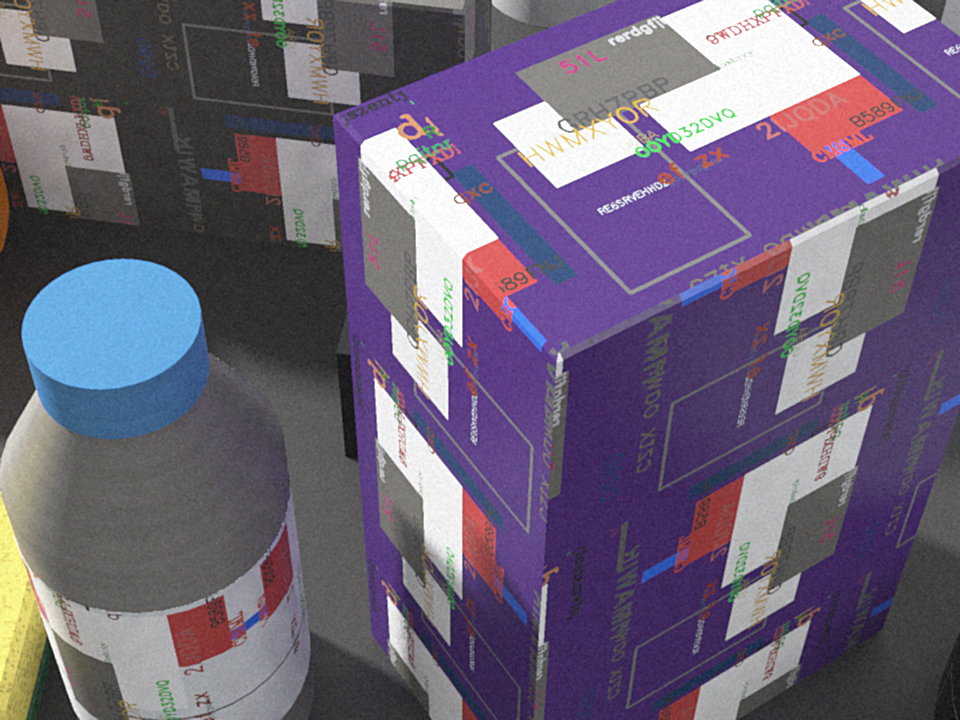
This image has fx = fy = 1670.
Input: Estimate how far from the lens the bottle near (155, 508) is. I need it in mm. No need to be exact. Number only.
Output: 290
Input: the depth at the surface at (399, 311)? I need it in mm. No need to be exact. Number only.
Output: 279
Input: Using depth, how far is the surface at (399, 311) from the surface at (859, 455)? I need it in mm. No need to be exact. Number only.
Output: 95
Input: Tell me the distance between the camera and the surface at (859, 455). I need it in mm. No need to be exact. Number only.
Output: 313
